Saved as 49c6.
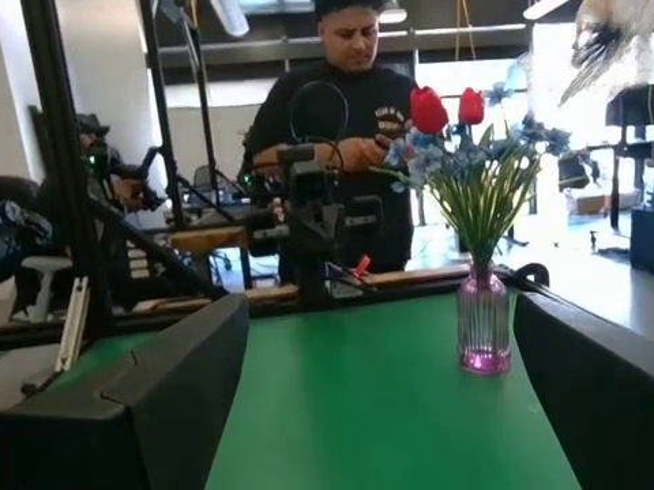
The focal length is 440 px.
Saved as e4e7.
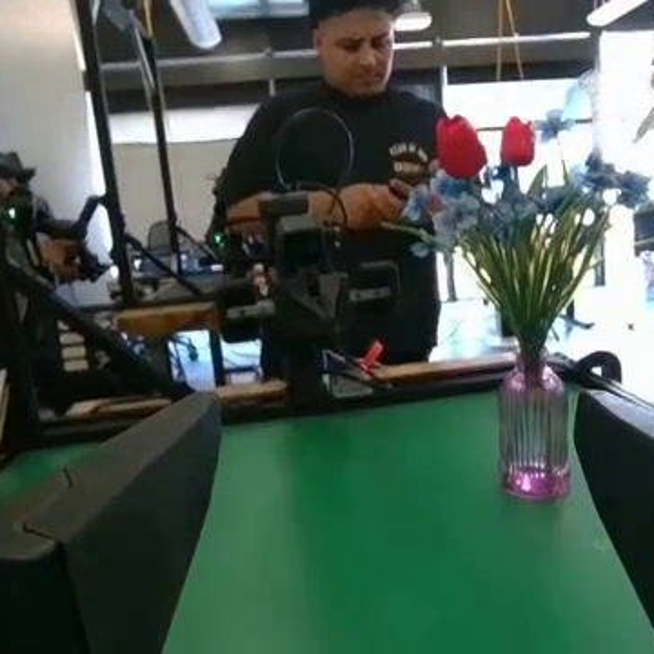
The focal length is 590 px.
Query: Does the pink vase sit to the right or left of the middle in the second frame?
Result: right
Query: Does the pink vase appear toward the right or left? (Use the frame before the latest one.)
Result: right
